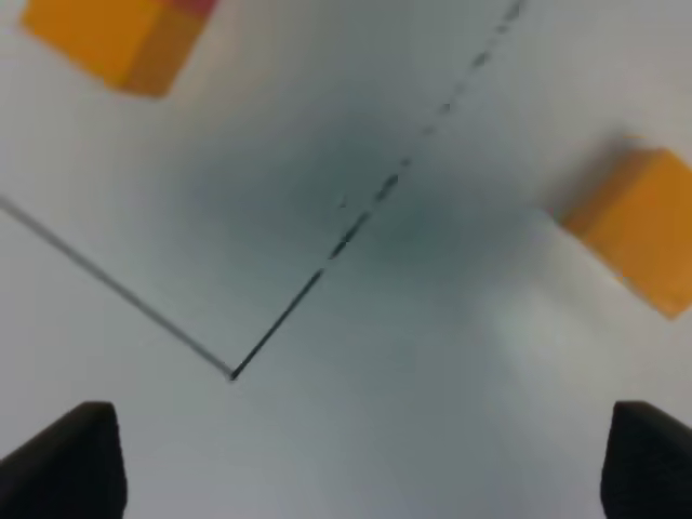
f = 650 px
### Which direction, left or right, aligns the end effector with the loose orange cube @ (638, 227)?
right

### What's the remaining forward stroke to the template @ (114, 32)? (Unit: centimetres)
14.4 centimetres

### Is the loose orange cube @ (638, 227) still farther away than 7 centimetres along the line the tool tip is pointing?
yes

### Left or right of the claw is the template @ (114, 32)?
left

